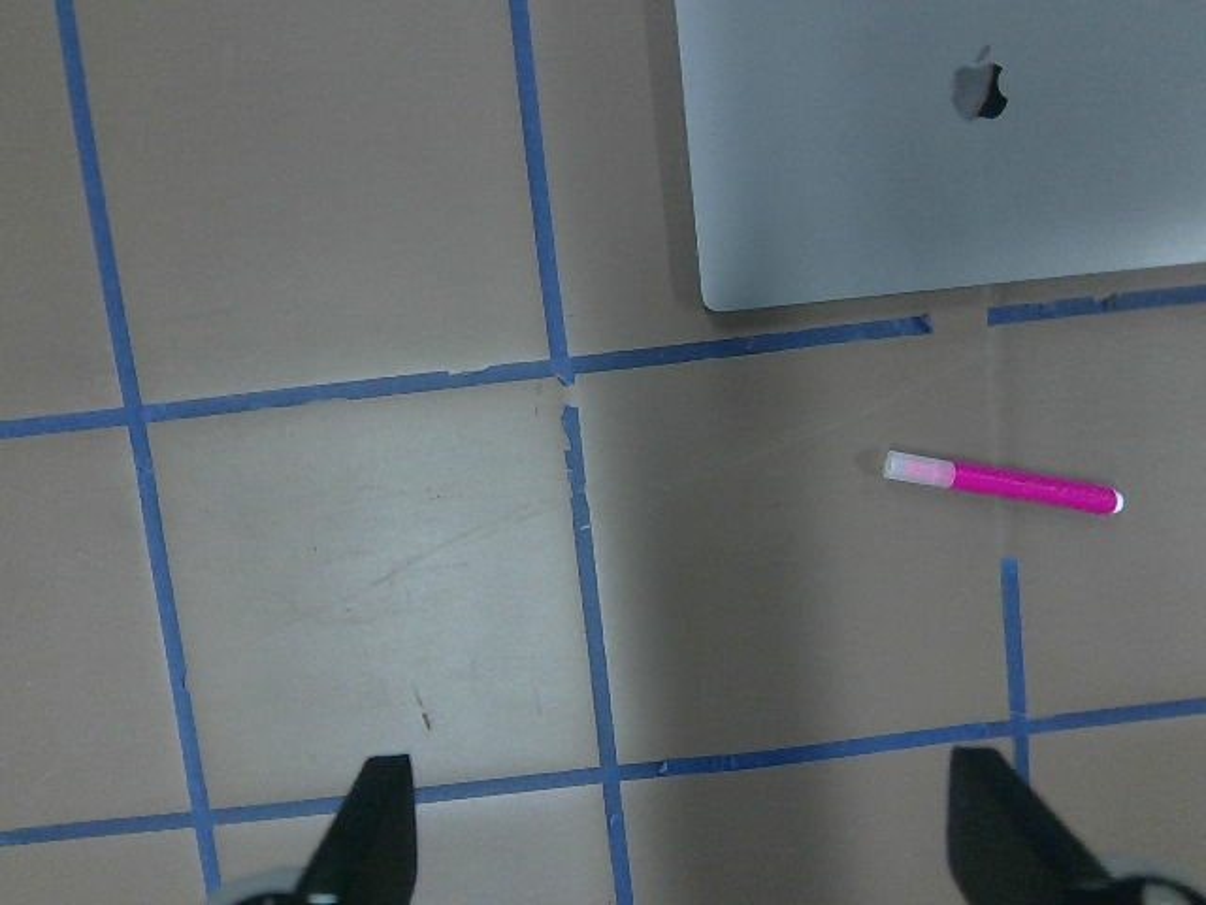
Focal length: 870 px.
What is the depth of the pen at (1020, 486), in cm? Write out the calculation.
Physical size ≈ 13.6 cm
Endpoints: (883, 463), (1123, 504)
Size in the image = √((1123 − 883)² + (504 − 463)²) = 243 px
Distance from the camera = focal length × physical size ÷ size in the image = 870 × 13.6 ÷ 243 = 48.7 cm
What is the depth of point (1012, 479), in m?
0.484
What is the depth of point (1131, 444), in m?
0.491
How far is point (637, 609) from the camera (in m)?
0.504
